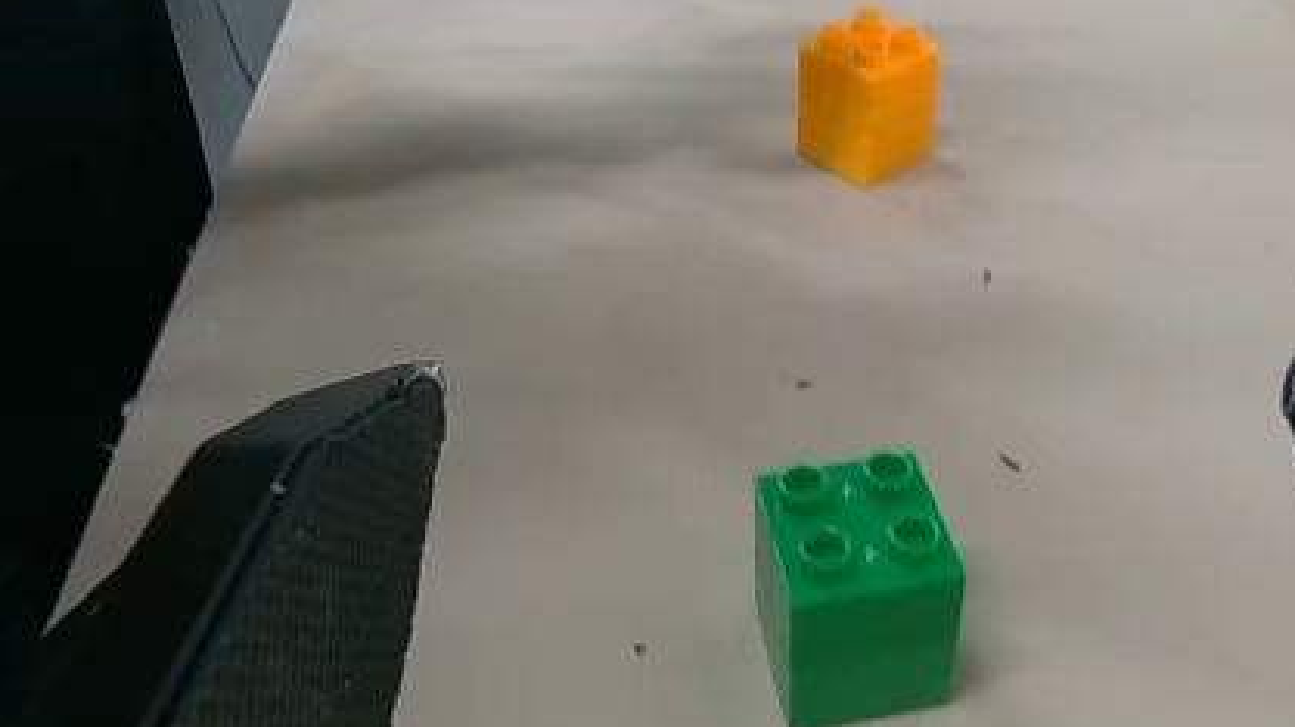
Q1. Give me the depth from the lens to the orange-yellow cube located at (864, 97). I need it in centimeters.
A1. 34.9 centimeters

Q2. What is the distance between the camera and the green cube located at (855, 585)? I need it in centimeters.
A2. 20.2 centimeters

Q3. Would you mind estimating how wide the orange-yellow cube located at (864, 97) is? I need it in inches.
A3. 1.7 inches

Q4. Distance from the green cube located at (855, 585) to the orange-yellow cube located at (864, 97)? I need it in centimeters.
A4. 17.8 centimeters

